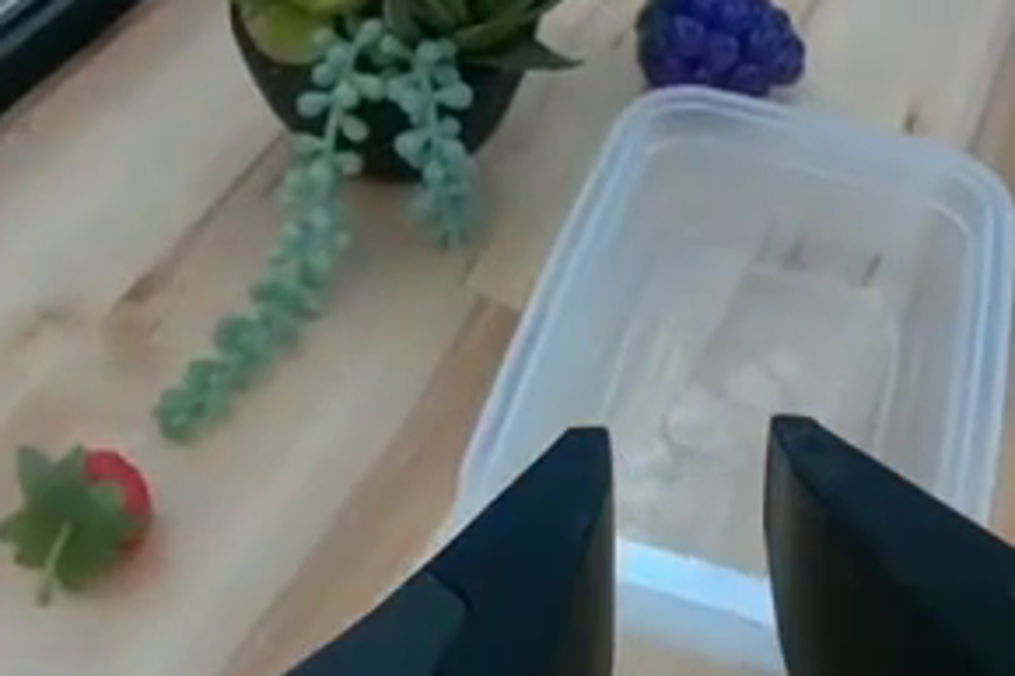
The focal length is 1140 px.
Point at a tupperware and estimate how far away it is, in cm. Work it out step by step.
Pixel: (771, 281)
Opposite edges: (675, 641), (847, 123)
Apparent size = sqrt((847 - 675)^2 + (641 - 123)^2) = 546 px
Actual size ≈ 16.4 cm
Depth = focal length * actual size / apparent size = 1140 * 16.4 / 546 = 34.2 cm
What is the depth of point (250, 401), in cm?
34.1
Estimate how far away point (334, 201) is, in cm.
36.0
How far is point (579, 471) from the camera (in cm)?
9.3
